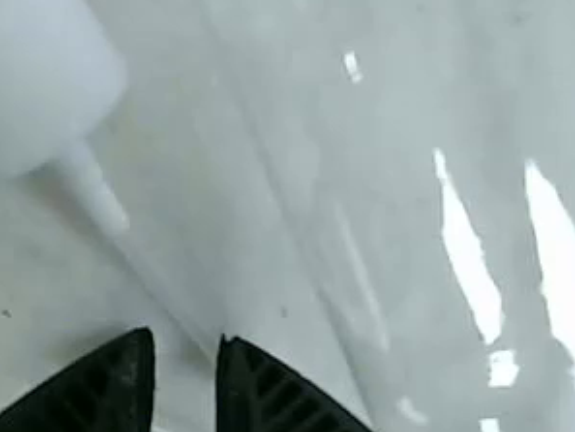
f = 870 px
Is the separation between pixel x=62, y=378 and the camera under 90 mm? no
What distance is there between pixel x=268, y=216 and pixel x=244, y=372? 24 mm
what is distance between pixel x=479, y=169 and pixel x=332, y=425 46 mm
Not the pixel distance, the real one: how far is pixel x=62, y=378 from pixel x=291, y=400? 32 mm
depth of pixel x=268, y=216 132 mm
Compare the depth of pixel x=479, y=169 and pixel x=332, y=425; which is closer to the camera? pixel x=332, y=425
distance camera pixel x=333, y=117 129 mm
